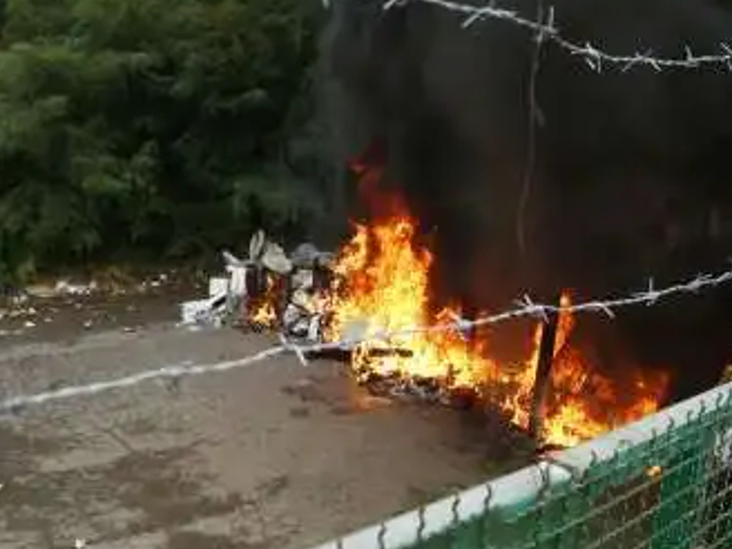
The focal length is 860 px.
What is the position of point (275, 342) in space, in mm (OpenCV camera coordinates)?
(-970, 722, 8961)

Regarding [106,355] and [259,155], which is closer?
[106,355]

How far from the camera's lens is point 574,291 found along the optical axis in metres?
8.43

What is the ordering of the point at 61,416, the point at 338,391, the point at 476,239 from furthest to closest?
the point at 476,239 → the point at 338,391 → the point at 61,416

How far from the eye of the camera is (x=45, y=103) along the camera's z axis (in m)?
10.2

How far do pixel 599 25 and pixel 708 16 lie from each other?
95cm

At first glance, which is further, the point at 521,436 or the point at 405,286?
the point at 405,286

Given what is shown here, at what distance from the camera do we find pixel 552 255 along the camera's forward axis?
858cm

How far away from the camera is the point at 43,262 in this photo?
1069 cm

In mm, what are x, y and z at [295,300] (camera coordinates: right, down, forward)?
(-817, 299, 9673)

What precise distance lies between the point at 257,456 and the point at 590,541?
4.78 metres

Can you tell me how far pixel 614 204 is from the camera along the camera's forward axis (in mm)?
8383

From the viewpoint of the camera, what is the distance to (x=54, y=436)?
604 cm

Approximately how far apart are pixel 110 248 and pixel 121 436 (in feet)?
18.7

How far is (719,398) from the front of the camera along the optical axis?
5.91ft

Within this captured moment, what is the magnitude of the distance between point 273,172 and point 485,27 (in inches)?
152

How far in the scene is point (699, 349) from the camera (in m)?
8.16

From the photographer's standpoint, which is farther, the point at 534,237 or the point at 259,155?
the point at 259,155

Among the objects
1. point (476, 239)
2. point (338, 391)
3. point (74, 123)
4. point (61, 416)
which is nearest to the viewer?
point (61, 416)

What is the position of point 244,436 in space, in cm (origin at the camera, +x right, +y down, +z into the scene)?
(-94, 123, 643)

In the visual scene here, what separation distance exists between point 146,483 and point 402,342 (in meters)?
3.48

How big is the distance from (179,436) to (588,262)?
434cm

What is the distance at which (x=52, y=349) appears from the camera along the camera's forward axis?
322 inches
